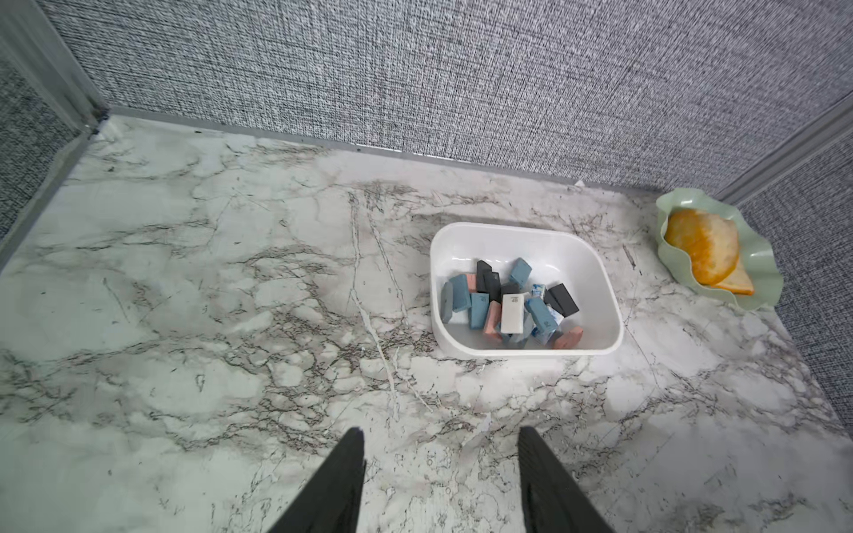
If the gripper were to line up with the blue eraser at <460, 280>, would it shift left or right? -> Right.
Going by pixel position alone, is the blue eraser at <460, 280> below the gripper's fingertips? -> No.
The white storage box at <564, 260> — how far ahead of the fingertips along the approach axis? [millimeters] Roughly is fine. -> Approx. 336 millimetres.
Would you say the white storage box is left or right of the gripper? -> Right.
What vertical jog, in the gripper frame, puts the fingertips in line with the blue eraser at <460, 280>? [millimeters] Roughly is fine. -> Down: 100 millimetres.
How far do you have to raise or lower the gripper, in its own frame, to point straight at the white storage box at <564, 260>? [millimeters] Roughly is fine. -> Down: 96 millimetres.
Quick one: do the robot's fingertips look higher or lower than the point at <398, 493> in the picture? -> Higher.
